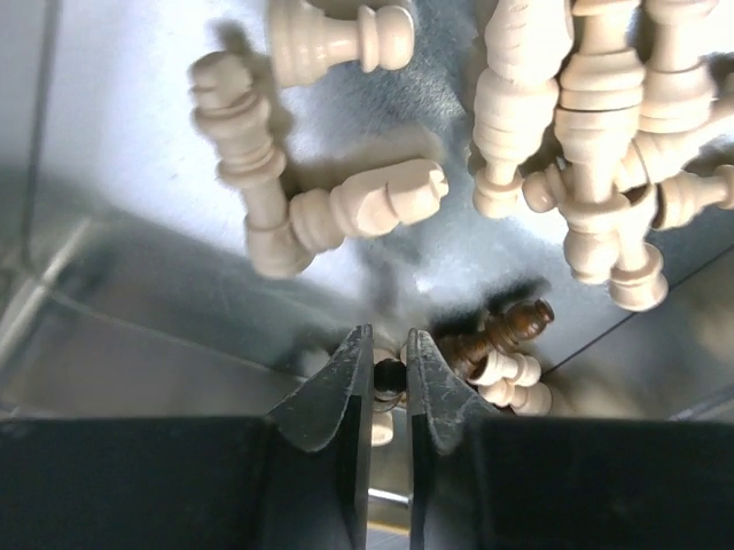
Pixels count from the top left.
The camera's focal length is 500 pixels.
* **depth reading for pixel 187,245 (millimeters):** 150
* **closer to viewer pixel 129,411 vs pixel 325,141:** pixel 325,141
* **depth reading for pixel 390,251 (millimeters):** 150
* **pixel 403,434 range from camera (millimeters):** 200
